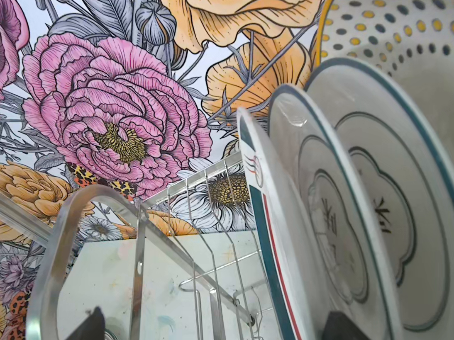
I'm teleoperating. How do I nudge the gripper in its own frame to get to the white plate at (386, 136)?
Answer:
8.5 centimetres to the right; 4.0 centimetres up; 6.4 centimetres forward
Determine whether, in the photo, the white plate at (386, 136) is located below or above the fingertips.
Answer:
above
